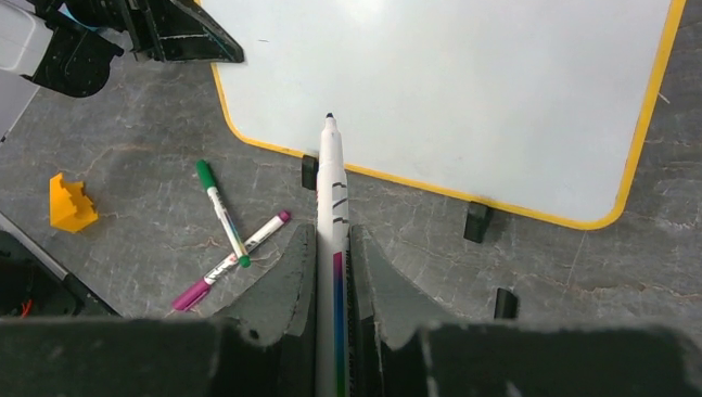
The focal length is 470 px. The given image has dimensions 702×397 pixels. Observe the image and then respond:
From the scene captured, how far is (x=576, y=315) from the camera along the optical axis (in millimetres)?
325

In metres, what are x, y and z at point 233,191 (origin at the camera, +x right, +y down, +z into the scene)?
(-0.119, -0.007, 0.471)

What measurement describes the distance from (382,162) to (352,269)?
0.280 m

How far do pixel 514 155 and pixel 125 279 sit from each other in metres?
0.403

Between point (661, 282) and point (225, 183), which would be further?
point (225, 183)

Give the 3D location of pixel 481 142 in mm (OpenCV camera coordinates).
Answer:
(92, -40, 334)

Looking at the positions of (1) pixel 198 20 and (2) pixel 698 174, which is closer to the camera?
(2) pixel 698 174

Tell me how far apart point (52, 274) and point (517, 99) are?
520mm

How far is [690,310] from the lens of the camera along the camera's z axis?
302 mm

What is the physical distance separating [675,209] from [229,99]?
1.224 ft

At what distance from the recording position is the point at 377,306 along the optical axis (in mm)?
84

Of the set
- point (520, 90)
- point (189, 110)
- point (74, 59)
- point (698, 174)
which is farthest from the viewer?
point (189, 110)

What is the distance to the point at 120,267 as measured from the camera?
496mm

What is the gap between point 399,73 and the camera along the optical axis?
0.342 m

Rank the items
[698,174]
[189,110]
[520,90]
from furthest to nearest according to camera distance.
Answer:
[189,110] → [698,174] → [520,90]

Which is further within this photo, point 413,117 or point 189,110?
point 189,110

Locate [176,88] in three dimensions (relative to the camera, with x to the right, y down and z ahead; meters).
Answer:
(-0.212, -0.134, 0.557)

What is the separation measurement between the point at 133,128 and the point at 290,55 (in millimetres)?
282

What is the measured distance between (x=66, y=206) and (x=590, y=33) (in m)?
0.529

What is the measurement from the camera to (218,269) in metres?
0.436

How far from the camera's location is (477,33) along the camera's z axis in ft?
0.978

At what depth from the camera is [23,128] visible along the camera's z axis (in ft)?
2.147

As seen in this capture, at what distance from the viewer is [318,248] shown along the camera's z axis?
0.127 m
